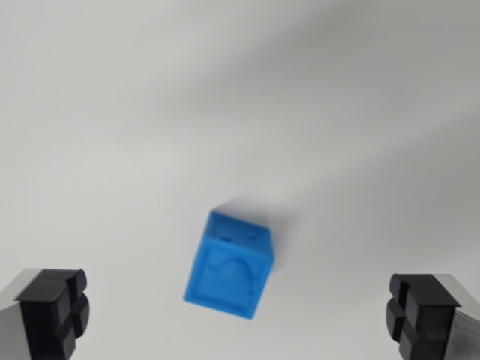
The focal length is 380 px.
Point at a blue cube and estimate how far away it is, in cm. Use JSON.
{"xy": [234, 260], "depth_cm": 26.6}
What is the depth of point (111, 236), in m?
0.318
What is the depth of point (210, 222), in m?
0.289
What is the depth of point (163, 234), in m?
0.317
